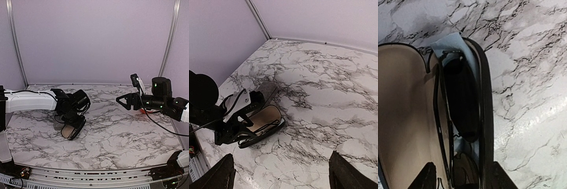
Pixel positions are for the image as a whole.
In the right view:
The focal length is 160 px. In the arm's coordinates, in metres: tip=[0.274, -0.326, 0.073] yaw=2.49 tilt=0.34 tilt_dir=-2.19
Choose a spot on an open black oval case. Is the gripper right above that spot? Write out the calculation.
Open black oval case: pixel (400, 110)
Where the gripper would land: (463, 149)
Offset right in the picture ≈ -0.049 m
Offset up in the picture ≈ 0.031 m
Picture right, in the arm's axes = (cos(yaw), sin(yaw)) = (cos(2.49), sin(2.49)) = (-0.795, 0.606)
Picture up, in the arm's axes = (-sin(yaw), cos(yaw)) = (-0.606, -0.795)
Move = offset right · picture right + offset up · picture up = -0.049 · (-0.795, 0.606) + 0.031 · (-0.606, -0.795) = (0.020, -0.054) m
New position = tip + move = (0.274, -0.326) + (0.020, -0.054) = (0.294, -0.380) m
Distance to move = √(0.020² + (-0.054)²) = 0.058 m
Lined up (within 0.02 m)? 0.058 ≥ 0.02, so no
